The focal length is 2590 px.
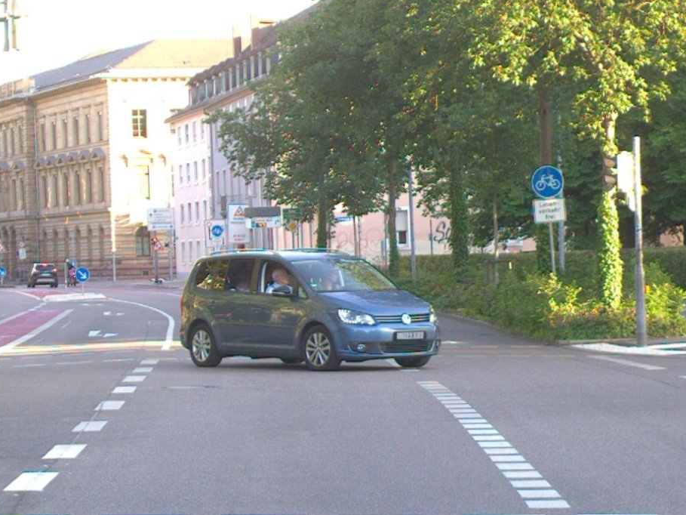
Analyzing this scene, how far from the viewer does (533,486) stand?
56.5 feet

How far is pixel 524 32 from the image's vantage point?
135 ft

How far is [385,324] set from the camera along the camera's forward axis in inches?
1335

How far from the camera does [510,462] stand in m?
19.2

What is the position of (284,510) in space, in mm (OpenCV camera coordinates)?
(-360, 1531, 15749)

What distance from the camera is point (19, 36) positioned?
137 ft

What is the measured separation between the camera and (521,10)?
43.0 metres

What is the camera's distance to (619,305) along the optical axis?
4405cm

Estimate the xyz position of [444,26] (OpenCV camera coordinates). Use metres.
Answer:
(1.78, -4.03, 45.62)

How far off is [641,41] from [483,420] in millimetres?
20514

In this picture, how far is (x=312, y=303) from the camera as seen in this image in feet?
113

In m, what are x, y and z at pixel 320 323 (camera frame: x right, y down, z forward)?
(-0.31, 0.87, 34.38)

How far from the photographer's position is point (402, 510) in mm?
15783
